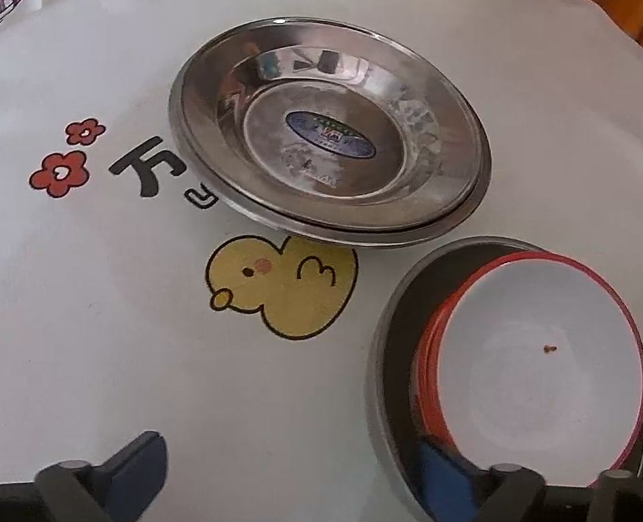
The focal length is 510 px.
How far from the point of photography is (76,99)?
25.8cm

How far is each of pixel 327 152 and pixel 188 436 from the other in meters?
0.16

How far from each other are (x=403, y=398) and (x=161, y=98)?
214 mm

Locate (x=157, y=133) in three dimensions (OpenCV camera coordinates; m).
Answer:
(-0.086, -0.069, 0.255)

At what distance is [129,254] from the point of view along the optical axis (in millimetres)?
215

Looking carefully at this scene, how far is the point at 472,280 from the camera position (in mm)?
169

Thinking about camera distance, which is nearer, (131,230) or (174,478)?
(174,478)

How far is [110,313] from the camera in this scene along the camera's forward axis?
0.650 feet

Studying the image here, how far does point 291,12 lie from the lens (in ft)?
1.13

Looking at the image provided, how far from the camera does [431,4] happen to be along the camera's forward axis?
40.3 centimetres

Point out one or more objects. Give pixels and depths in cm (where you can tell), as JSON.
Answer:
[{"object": "red-rimmed white bowls", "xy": [542, 356]}, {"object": "steel plates", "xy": [332, 139], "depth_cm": 26.7}, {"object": "dark pan", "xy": [393, 343], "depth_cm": 16.4}]

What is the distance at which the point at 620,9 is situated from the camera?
69.0 cm

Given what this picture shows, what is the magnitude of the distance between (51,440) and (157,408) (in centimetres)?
4.5

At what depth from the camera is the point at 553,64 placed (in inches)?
15.75

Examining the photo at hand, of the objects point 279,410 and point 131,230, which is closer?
point 279,410

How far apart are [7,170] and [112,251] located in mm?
82

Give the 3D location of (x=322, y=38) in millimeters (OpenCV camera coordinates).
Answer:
(2, -134, 285)

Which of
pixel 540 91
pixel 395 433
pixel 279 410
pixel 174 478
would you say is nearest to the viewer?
pixel 395 433
